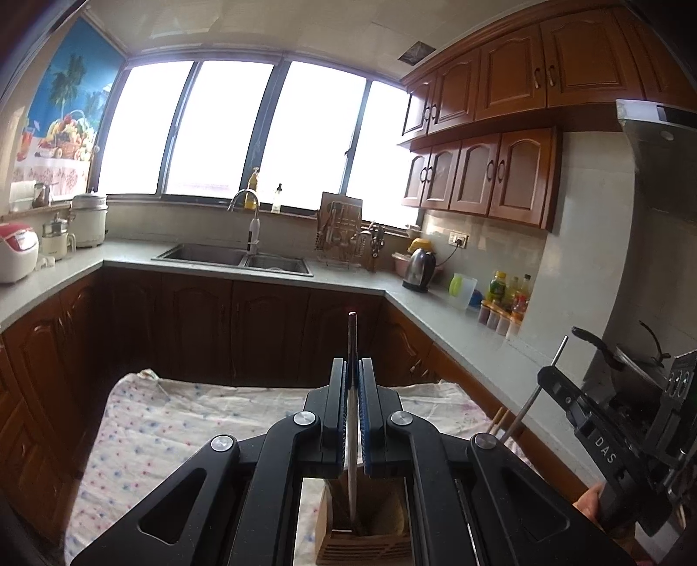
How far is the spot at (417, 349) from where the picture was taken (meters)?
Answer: 1.058 m
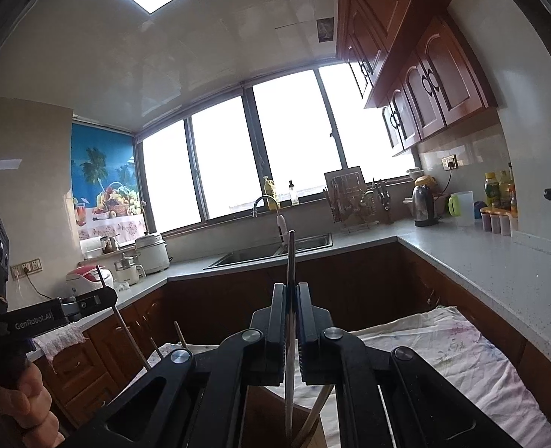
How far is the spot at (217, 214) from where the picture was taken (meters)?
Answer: 2.303 m
